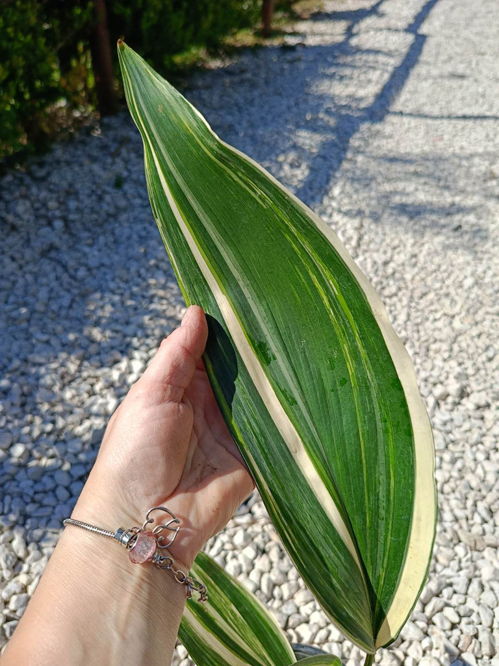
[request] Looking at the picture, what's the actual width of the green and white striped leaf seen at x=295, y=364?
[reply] approx. 8.5 cm
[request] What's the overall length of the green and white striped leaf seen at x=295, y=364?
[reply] approx. 29.0 cm
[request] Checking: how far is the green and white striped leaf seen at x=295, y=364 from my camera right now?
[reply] approx. 38.9 cm
